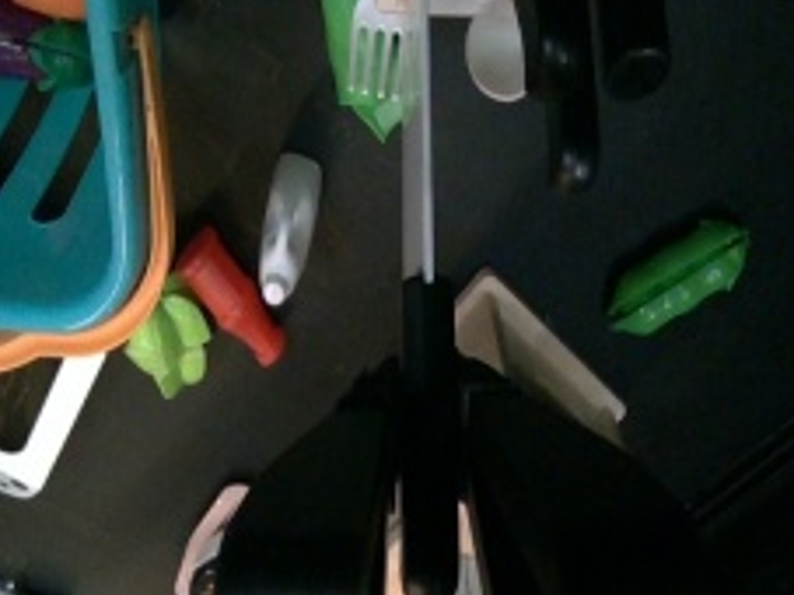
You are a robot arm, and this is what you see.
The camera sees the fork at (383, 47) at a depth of 274 millimeters.
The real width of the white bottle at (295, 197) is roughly 23 millimeters.
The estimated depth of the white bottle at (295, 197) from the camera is 294 millimeters.
